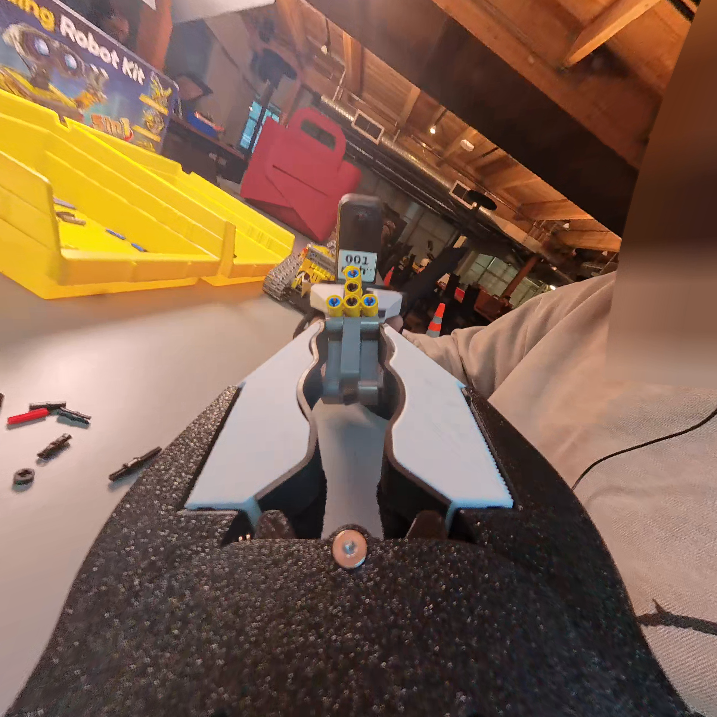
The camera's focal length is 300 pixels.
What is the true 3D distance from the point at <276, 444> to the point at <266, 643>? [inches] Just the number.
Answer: 1.5
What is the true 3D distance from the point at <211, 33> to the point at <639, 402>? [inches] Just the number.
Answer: 219.3
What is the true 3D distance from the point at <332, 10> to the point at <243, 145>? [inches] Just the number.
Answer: 71.3
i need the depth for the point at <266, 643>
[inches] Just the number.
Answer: 1.6
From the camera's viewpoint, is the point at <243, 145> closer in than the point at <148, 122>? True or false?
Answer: false
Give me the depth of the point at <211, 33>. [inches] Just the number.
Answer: 142.6
